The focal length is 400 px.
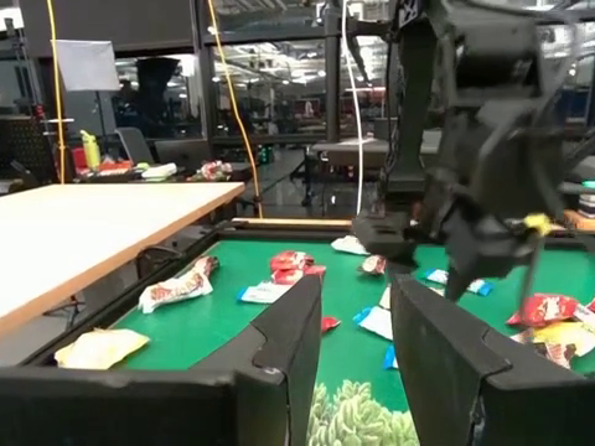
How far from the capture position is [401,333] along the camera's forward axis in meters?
0.092

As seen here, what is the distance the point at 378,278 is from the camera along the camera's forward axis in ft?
1.985

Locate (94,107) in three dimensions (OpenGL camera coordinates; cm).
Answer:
(-170.0, 97.3, -340.7)

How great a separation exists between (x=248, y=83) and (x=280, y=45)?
414 mm

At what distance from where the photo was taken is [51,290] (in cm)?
57.1

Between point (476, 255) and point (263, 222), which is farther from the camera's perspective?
point (263, 222)

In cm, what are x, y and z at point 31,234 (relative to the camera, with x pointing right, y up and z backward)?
(-55.4, -2.5, -84.6)

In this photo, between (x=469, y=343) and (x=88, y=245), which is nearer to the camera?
(x=469, y=343)

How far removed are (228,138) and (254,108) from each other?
34.6 centimetres

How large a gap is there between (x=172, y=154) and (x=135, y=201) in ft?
4.612

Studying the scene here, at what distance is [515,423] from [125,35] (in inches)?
152.00

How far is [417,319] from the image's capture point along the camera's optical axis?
0.081m

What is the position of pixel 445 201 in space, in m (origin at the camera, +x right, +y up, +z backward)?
(0.129, 0.019, -0.347)

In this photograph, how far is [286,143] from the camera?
3377 millimetres

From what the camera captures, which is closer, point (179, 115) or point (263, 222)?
point (263, 222)

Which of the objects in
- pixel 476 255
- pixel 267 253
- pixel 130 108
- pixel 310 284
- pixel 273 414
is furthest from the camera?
pixel 130 108

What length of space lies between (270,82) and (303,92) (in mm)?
287

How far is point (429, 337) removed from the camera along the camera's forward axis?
0.244ft

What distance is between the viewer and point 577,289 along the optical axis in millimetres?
541

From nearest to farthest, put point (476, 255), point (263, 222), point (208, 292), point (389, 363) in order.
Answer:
point (476, 255) < point (389, 363) < point (208, 292) < point (263, 222)

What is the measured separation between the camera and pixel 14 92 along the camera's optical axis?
349.4 centimetres

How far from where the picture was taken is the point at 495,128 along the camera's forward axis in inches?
10.39

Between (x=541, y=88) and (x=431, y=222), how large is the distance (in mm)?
136
